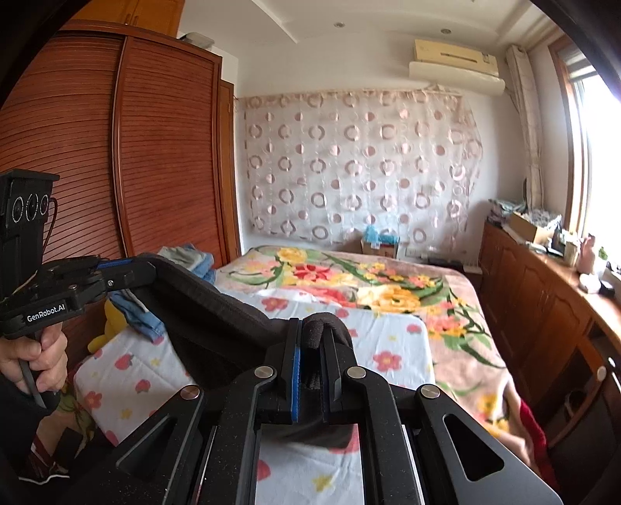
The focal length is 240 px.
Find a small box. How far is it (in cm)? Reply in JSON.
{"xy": [384, 249], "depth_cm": 191.3}
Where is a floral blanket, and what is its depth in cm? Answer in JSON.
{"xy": [470, 370], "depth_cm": 58.7}
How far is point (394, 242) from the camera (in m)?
1.900
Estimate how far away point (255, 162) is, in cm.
220.1
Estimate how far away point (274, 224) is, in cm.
240.6
